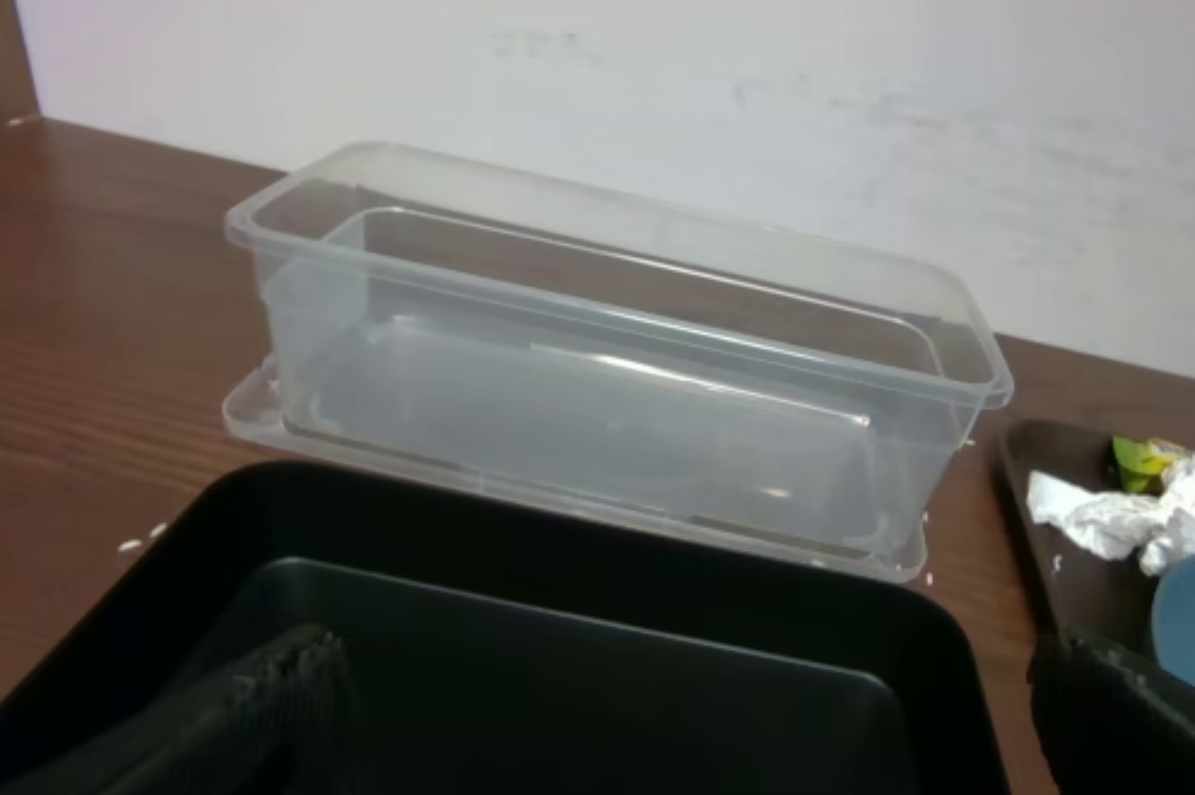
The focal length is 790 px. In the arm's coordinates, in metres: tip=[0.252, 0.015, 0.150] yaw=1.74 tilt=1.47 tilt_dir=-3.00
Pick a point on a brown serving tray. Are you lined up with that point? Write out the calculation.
Brown serving tray: at (1095, 596)
Where the gripper would land if it went straight down: below the image
Offset right in the image ≈ 0.231 m
Offset up in the image ≈ 0.201 m
Image right, in the arm's axes = (cos(yaw), sin(yaw)) = (cos(1.74), sin(1.74)) = (-0.168, 0.986)
Image up, in the arm's axes = (-sin(yaw), cos(yaw)) = (-0.986, -0.168)
Move = offset right * image right + offset up * image up = 0.231 * (-0.168, 0.986) + 0.201 * (-0.986, -0.168) = (-0.237, 0.194) m
Target = tip + move = (0.252, 0.015) + (-0.237, 0.194) = (0.015, 0.209) m
Length of the move = sqrt((-0.237)^2 + 0.194^2) = 0.306 m
Lined up (within 0.02 m)? 0.306 >= 0.02, so no
